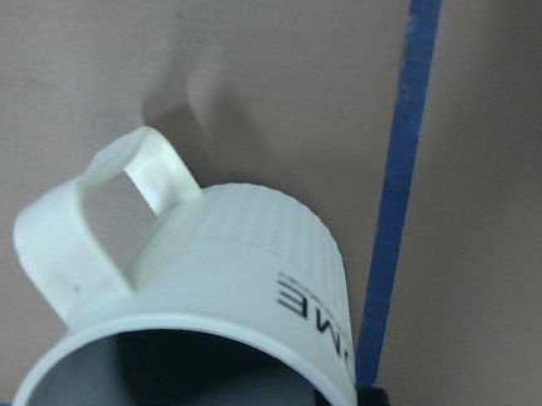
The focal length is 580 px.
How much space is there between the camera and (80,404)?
169 millimetres

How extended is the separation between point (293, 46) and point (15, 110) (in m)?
0.104

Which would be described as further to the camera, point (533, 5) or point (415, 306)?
point (415, 306)

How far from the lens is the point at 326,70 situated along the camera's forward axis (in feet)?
0.657

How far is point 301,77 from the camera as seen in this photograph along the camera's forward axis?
202 millimetres

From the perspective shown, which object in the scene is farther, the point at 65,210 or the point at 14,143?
the point at 14,143

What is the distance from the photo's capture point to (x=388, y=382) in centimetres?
24.5

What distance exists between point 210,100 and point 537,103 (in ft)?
0.372

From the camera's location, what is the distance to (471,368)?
23.8cm

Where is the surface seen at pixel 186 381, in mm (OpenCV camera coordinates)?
(-30, 63, 208)

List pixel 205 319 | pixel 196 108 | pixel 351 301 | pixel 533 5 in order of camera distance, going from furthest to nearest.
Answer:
pixel 351 301
pixel 196 108
pixel 533 5
pixel 205 319

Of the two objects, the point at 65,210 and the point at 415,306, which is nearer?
the point at 65,210

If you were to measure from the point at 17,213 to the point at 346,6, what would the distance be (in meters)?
0.147

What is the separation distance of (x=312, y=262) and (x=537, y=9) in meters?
0.110

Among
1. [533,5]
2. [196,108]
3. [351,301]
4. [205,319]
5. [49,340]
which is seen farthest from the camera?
[49,340]

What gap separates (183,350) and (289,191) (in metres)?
0.071

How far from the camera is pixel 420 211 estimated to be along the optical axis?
8.48 inches

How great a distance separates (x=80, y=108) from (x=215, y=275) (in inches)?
4.07

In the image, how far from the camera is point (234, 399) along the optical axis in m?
0.206

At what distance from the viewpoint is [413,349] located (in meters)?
0.238

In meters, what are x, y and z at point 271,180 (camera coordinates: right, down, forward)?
(0.000, -0.008, 0.217)

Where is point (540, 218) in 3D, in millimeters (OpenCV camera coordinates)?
(100, 6, 211)

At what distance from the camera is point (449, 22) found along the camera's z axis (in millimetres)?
190
